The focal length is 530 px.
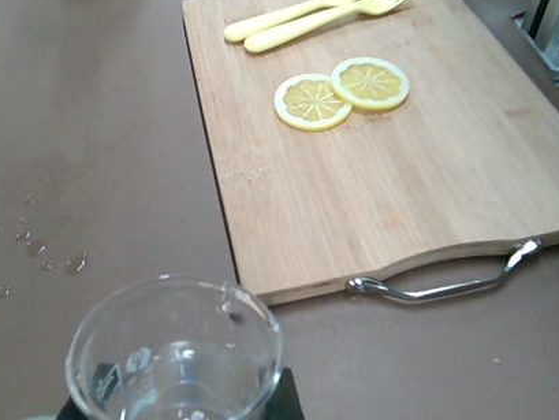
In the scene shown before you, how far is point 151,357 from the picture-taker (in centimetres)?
15.7

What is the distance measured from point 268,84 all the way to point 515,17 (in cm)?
22.1

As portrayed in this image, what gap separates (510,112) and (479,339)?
0.168m

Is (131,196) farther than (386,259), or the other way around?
(131,196)

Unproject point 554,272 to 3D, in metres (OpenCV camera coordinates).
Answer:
(0.158, 0.036, 0.321)

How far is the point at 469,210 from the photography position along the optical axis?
1.083 ft

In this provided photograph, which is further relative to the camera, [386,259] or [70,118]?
[70,118]

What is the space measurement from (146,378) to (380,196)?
22.0 cm

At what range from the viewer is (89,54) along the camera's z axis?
47.9cm

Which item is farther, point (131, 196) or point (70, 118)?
point (70, 118)

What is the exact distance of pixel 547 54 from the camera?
1.403 ft

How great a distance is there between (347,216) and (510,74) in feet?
0.588

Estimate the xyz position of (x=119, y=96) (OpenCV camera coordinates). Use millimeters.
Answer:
(-136, -97, 439)

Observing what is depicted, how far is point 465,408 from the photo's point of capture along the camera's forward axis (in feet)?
0.904

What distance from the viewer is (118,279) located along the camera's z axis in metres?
0.328

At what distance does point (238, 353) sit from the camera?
0.525 ft

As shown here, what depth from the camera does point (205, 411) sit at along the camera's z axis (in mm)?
152
